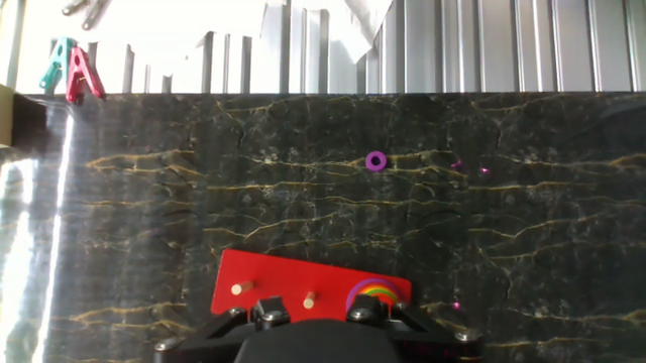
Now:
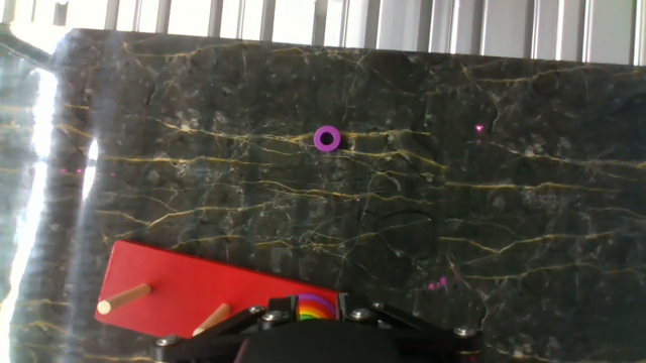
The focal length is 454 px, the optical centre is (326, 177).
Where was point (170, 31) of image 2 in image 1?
[251, 91]
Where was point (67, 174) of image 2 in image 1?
[179, 203]
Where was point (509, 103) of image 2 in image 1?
[508, 125]
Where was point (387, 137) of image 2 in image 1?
[420, 157]
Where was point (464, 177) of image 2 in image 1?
[482, 182]
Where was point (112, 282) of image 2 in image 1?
[223, 282]
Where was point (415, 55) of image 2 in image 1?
[434, 96]
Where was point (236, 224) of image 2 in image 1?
[312, 231]
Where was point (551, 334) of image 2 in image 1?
[561, 297]
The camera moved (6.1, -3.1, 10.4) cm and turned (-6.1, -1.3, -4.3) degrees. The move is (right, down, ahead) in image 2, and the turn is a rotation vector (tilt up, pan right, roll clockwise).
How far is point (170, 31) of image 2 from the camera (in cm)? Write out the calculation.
In image 1: (251, 91)
Lens distortion: small
Corrected for the turn = (251, 91) rotated by (6.1, 1.3, 4.3) degrees = (268, 35)
Disparity in x = 268 - 170 = 98 px
Pixels from centre = 268 - 326 = -58 px
Depth = (focal length * move right - pixels from centre * move ahead) / disparity = (454 * 6.1 - (-58) * 10.4) / 98 = (2769.4 - (-603.2)) / 98 = 3372.6 / 98 = 34.4 cm
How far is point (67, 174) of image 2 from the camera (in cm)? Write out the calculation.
In image 1: (179, 203)
Lens distortion: small
Corrected for the turn = (179, 203) rotated by (6.1, 1.3, 4.3) degrees = (190, 144)
Disparity in x = 190 - 67 = 123 px
Pixels from centre = 190 - 326 = -136 px
Depth = (focal length * move right - pixels from centre * move ahead) / disparity = (454 * 6.1 - (-136) * 10.4) / 123 = (2769.4 - (-1414.4)) / 123 = 4183.8 / 123 = 34.0 cm
